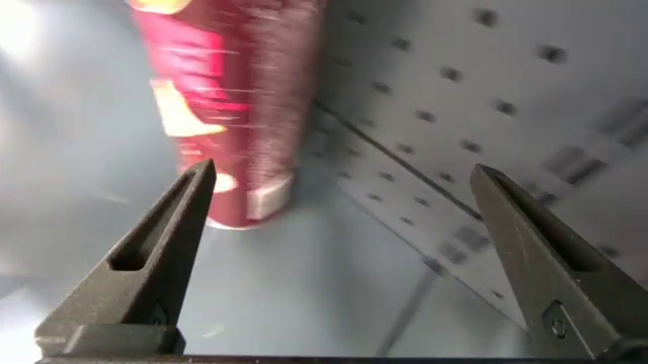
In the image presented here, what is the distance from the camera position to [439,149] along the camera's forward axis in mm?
147

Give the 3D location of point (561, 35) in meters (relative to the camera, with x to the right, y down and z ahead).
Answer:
(0.068, -0.042, 0.094)

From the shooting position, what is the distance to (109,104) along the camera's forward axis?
0.259 meters

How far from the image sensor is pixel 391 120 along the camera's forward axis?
155mm

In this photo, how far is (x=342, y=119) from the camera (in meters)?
0.177

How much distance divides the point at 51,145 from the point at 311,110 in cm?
19.0

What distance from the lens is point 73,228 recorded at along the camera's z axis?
202mm

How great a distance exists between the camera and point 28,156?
22.3cm

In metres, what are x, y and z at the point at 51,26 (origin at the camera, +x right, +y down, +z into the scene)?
(-0.249, -0.143, 0.299)

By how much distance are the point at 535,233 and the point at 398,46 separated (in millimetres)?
83

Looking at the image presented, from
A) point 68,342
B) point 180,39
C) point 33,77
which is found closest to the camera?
point 68,342

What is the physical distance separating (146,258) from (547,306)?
0.098 m

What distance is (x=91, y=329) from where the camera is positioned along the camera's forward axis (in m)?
0.061

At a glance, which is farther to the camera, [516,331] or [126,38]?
[126,38]

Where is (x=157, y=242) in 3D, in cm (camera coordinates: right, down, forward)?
(-4.3, 1.5, 8.5)

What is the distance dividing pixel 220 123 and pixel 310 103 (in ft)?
0.186

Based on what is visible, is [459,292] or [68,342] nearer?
[68,342]

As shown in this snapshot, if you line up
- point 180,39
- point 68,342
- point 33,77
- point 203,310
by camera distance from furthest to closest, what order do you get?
point 33,77, point 203,310, point 180,39, point 68,342

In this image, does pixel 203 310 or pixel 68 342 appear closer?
pixel 68 342

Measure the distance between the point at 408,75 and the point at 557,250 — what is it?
0.082m

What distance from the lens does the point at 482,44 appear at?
10.9cm

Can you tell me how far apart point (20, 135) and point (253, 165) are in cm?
18.8

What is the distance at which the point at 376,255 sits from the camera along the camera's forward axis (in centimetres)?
22.3
